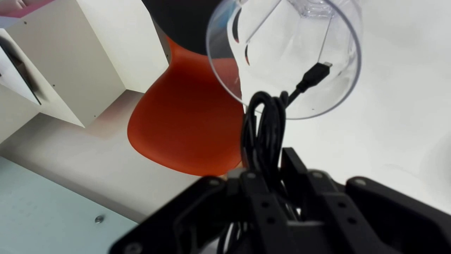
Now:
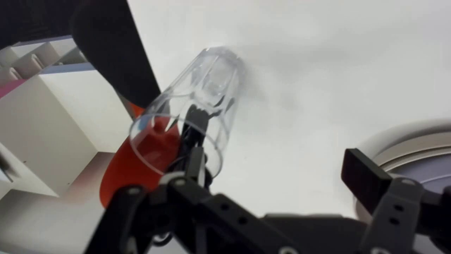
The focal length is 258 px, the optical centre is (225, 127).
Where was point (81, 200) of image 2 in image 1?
[105, 135]
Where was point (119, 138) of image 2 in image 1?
[151, 76]
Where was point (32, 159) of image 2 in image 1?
[61, 85]
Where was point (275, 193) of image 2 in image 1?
[337, 161]
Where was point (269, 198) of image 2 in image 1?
[327, 166]
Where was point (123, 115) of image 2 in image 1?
[158, 53]
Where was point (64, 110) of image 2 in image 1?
[96, 38]
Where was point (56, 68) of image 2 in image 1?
out of view
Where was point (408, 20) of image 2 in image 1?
out of view
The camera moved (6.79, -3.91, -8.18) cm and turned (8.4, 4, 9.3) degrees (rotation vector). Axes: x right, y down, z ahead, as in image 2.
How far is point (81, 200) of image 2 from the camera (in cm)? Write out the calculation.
Same point in image 1: (105, 135)
Lens distortion: small
Without the rotation = (105, 135) rotated by (-8.4, -4, -9.3) degrees = (86, 196)
Disparity in x = 86 - 81 = 5 px, too small to triangulate
Depth ≈ 118.4 cm
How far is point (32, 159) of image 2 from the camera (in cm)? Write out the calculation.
Same point in image 1: (61, 85)
Lens distortion: small
Without the rotation = (61, 85) rotated by (-8.4, -4, -9.3) degrees = (34, 152)
Disparity in y = 152 - 159 = -7 px, too small to triangulate
Depth ≈ 101.5 cm
